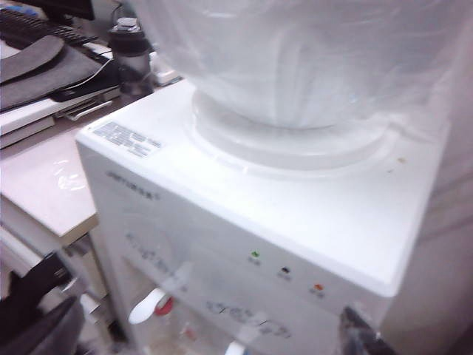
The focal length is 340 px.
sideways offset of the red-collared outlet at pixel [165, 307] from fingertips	7.9 cm left
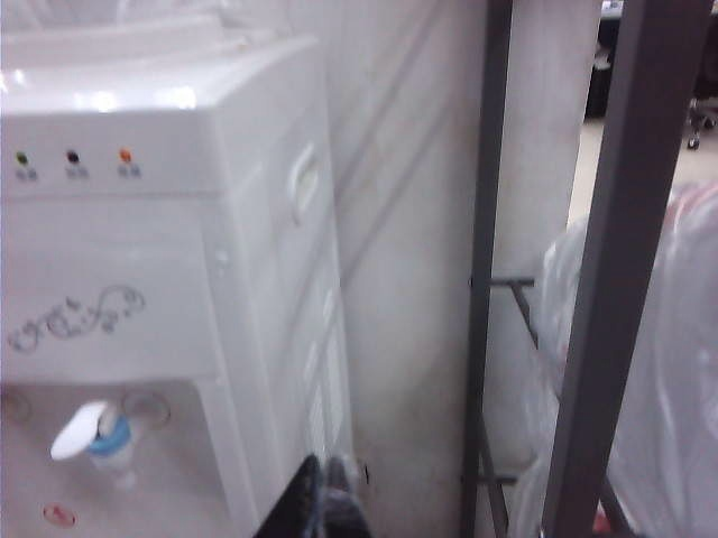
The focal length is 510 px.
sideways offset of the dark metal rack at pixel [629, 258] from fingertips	10.3 cm right
